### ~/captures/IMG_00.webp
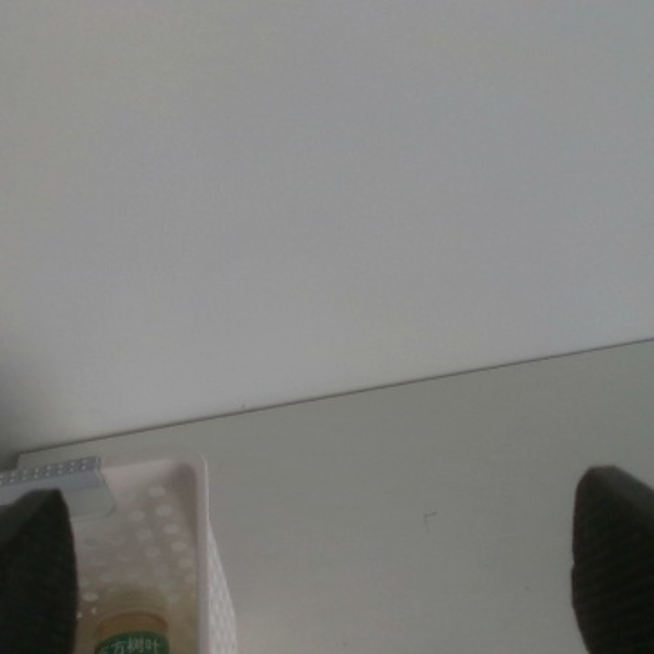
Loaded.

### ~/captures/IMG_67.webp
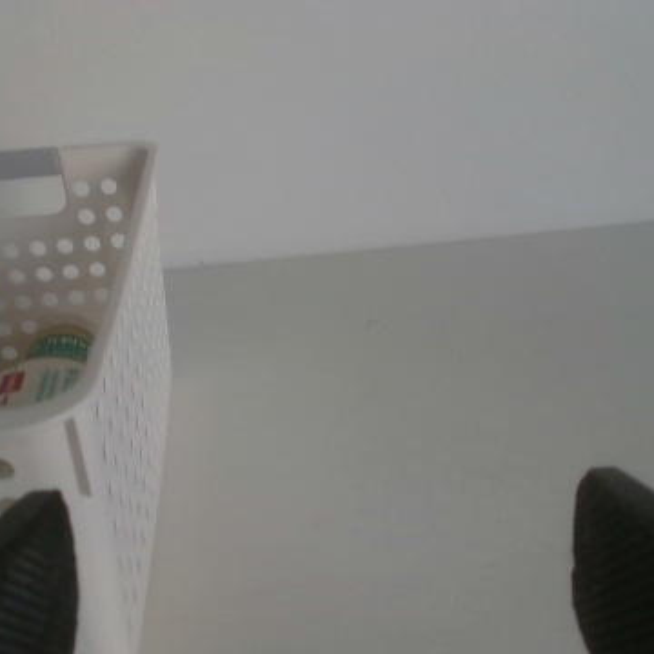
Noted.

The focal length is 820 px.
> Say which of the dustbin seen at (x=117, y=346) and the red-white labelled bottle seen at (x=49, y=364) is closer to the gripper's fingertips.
the dustbin
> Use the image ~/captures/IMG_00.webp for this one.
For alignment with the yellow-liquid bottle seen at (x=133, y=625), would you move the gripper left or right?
left
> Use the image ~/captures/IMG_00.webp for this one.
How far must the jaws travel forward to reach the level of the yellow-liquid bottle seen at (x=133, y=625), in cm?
approx. 28.1 centimetres
